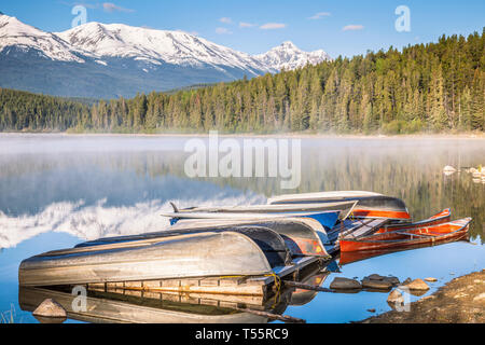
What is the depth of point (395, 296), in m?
9.109
